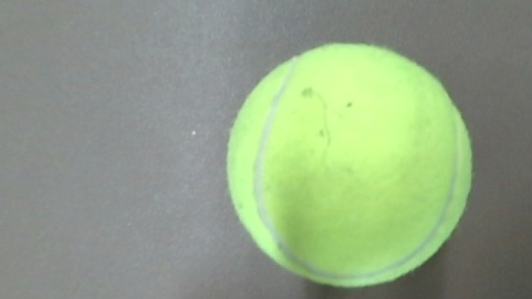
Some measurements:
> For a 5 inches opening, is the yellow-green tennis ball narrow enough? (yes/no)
Yes
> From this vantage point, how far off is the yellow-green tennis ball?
5.0 inches
